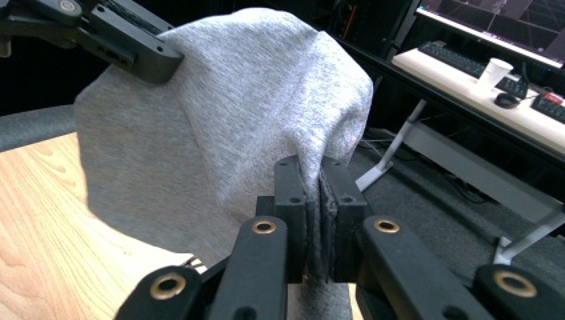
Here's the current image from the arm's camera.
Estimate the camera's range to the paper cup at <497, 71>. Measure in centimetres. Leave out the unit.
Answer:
96.9
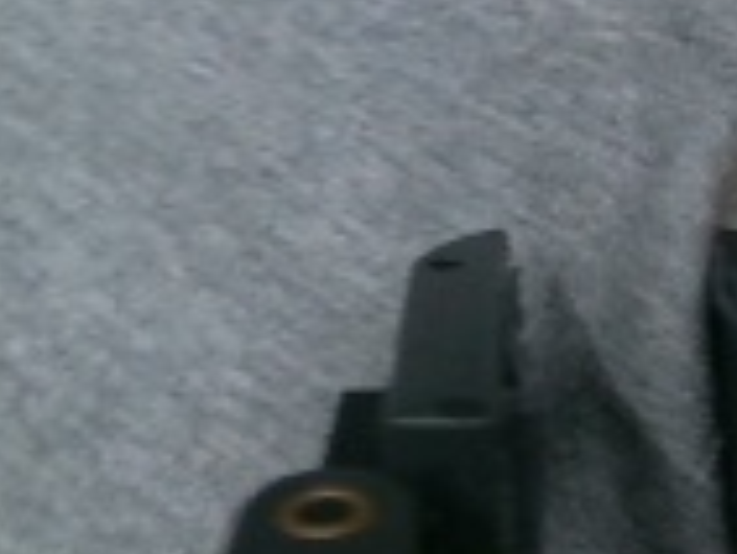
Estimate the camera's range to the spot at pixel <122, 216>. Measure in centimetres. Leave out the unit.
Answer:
10.6
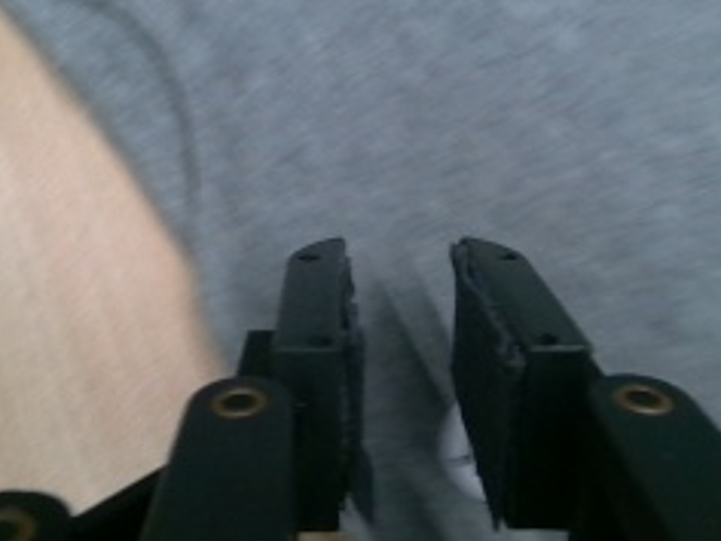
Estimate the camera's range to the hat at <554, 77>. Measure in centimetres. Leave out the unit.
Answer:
15.7
